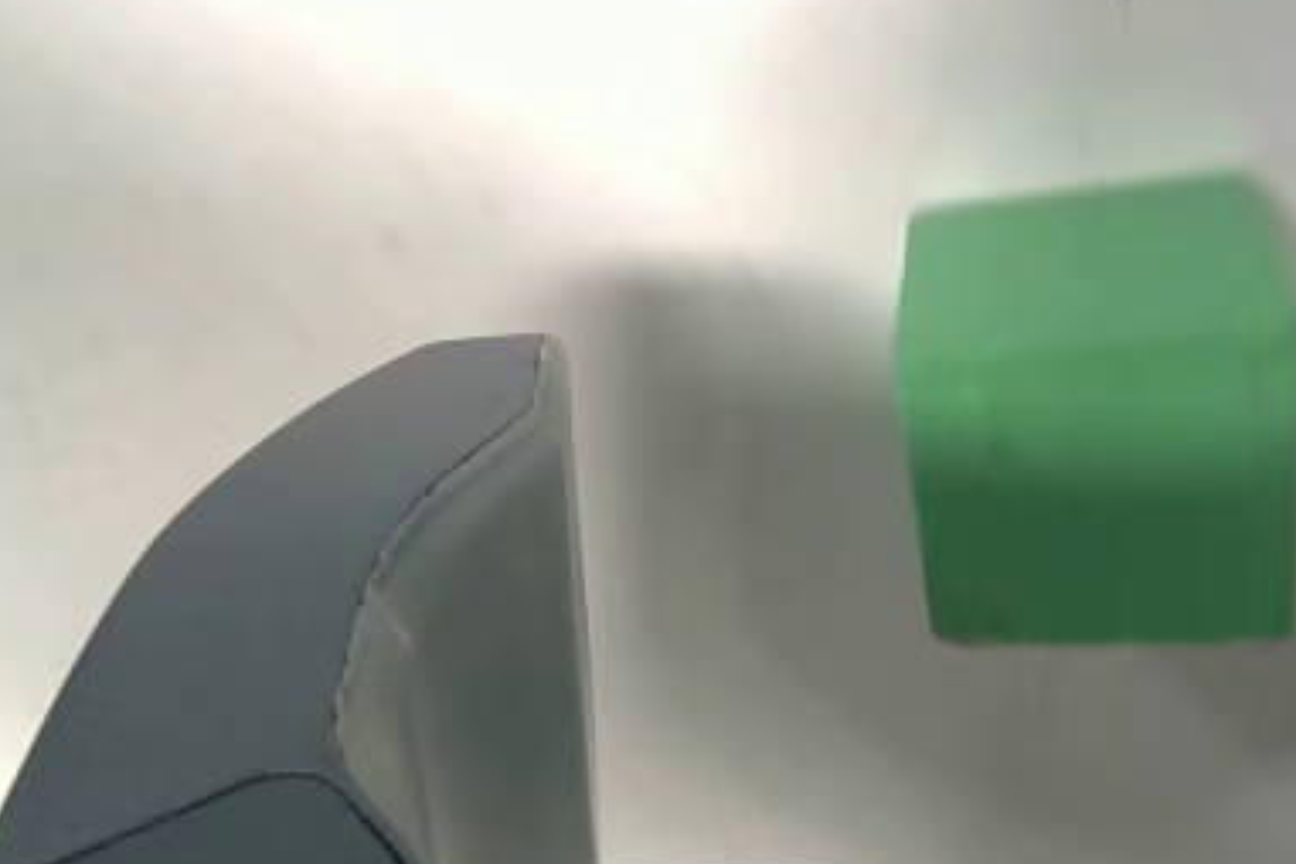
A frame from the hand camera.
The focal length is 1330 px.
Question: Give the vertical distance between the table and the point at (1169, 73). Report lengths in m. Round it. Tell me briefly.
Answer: Its height is 0.00m.

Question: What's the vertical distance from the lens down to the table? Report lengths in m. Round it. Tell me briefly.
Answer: It's 0.17m up.

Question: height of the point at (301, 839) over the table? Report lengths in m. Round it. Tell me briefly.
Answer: It's 0.12m up.

